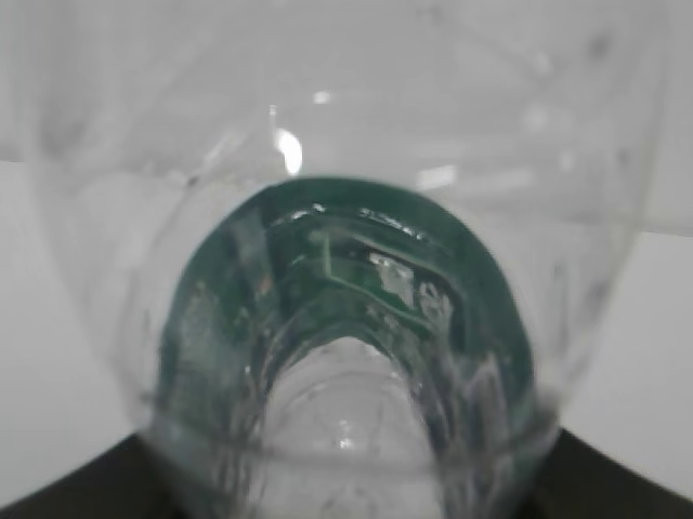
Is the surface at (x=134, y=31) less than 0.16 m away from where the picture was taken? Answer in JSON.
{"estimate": false}
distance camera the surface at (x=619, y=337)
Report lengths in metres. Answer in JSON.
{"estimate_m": 0.311}
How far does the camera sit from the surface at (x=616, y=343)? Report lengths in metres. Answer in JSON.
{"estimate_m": 0.308}
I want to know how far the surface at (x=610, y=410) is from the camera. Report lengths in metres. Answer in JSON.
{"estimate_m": 0.267}
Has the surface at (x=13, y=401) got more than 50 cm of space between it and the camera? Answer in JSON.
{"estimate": false}
